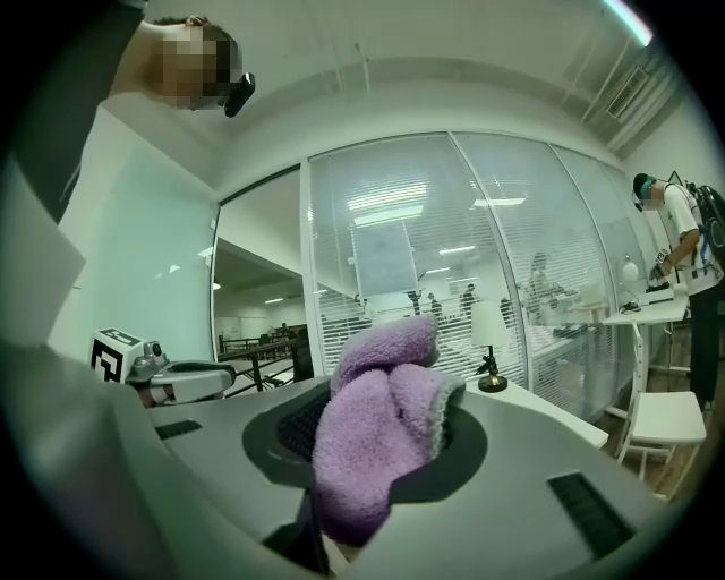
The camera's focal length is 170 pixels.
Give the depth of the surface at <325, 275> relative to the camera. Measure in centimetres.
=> 89.1
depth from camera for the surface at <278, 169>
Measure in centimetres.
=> 103.3
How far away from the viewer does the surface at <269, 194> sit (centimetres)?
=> 121.1
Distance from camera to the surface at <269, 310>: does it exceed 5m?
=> No
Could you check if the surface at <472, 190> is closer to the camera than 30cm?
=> No
